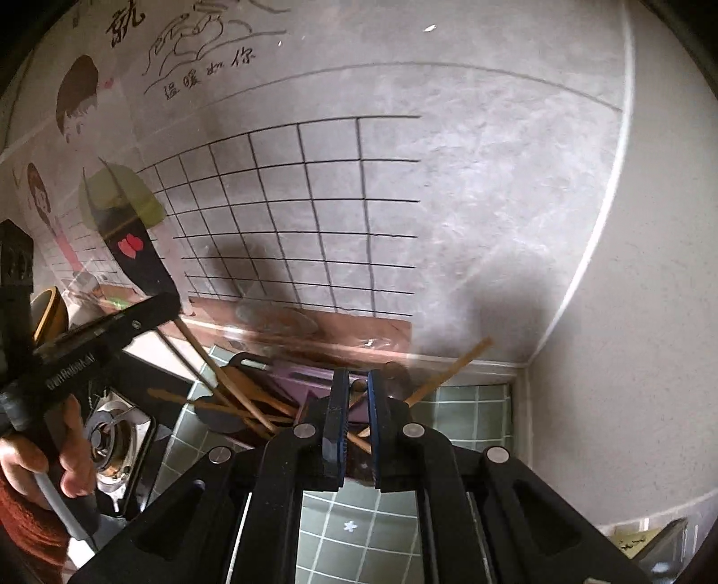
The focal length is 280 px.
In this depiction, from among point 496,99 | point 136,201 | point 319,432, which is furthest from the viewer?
point 136,201

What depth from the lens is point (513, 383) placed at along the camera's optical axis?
0.940 ft

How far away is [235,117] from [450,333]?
0.275 m

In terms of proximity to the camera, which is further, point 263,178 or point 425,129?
point 263,178

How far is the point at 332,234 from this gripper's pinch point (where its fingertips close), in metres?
0.130

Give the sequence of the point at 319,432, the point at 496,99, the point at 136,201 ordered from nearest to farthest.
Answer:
the point at 319,432, the point at 496,99, the point at 136,201

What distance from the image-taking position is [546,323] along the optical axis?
22.9cm

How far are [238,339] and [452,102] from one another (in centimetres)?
37.5

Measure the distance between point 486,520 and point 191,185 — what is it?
290 millimetres

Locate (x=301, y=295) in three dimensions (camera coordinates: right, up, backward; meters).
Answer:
(-0.059, 0.010, -0.283)

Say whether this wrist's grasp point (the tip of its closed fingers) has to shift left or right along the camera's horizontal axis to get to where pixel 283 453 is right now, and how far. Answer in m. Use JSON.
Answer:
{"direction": "left", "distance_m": 0.022}

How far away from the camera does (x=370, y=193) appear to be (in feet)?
0.601

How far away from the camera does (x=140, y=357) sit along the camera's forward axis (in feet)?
1.380

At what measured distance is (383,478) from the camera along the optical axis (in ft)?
0.216

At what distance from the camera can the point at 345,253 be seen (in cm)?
22.9

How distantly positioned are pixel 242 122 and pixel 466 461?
22.8 centimetres

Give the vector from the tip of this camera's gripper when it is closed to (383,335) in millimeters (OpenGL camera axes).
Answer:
(27, 3, -172)

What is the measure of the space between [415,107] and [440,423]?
317mm

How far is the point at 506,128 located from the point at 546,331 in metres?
0.203

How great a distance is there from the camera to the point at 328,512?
0.245 meters

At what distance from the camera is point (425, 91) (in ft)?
0.398

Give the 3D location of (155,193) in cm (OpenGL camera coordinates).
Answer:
(-21.2, 11.7, -21.5)

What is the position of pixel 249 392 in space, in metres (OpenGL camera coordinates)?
(-0.118, -0.095, -0.272)

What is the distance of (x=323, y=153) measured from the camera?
0.546ft

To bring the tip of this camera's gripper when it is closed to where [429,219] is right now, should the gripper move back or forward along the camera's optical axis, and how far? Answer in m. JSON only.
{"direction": "forward", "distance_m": 0.058}

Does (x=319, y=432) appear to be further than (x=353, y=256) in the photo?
No

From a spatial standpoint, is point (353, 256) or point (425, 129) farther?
point (353, 256)
